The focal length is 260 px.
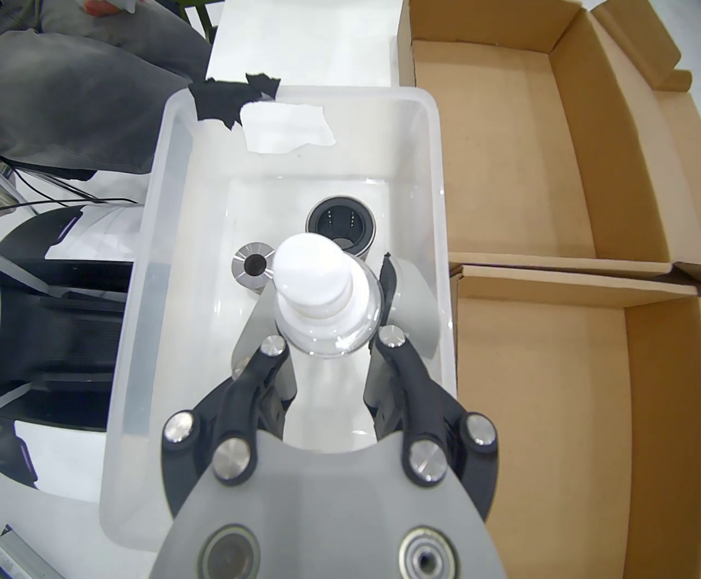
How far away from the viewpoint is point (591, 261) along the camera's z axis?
0.186 metres

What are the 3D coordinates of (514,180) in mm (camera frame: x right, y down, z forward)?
(188, -107, 273)

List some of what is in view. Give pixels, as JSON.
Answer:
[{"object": "black ring-shaped bearing", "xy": [339, 222]}, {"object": "clear plastic tub", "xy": [437, 182]}, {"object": "white-capped clear plastic cylinder", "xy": [312, 272]}]

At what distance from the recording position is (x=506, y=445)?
0.219 m

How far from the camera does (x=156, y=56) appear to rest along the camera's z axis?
40.2cm

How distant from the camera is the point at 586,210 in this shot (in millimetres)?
264

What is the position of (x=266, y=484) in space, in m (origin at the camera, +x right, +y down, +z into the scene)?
(-0.016, 0.043, 0.054)

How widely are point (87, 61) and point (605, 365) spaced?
74.0 cm

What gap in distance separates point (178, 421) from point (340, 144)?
0.757 feet

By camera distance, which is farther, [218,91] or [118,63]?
[118,63]

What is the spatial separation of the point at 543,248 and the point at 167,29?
2.127ft

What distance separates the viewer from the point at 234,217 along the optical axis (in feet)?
0.878

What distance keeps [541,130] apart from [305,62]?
29.5 centimetres

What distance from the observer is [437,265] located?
15.8 cm

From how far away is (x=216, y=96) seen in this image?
0.186 metres

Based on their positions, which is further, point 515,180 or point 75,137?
point 75,137

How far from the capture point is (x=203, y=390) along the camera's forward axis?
0.766ft

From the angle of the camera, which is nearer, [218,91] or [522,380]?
[218,91]
